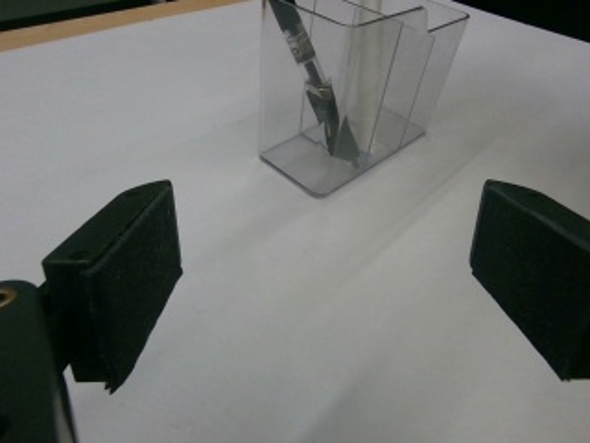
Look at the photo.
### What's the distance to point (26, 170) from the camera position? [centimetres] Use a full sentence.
Looking through the camera, point (26, 170) is about 24.5 centimetres away.

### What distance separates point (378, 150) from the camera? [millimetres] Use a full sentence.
Relative to the camera, point (378, 150) sits at a depth of 264 millimetres.

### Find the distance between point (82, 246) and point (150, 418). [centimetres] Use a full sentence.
The actual distance between point (82, 246) and point (150, 418) is close to 10.7 centimetres.

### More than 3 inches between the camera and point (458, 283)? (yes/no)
yes

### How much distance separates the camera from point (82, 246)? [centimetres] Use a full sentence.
The z-distance from the camera to point (82, 246) is 7.1 centimetres.

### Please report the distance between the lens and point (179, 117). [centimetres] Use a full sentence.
From where the picture was taken, point (179, 117) is about 30.0 centimetres away.

